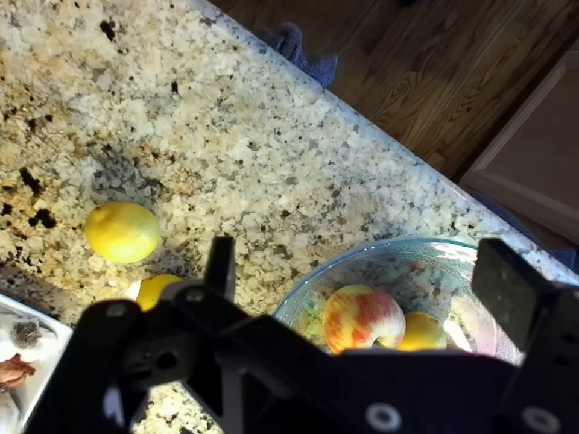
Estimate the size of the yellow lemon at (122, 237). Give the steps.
Actual size ~ 5.8 cm
Opposite edges: (122, 202), (122, 263)
Size in the image = 263 - 202 = 61 px
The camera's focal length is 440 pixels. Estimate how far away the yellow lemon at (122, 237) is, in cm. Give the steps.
Depth = focal length * actual size / size in the image = 440 * 5.8 / 61 = 41.8 cm
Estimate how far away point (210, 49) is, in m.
0.419
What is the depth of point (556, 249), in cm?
109.9
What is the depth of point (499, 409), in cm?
7.6
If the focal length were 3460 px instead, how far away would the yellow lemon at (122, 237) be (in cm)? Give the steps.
Depth = focal length * actual size / size in the image = 3460 * 5.8 / 61 = 329.0 cm
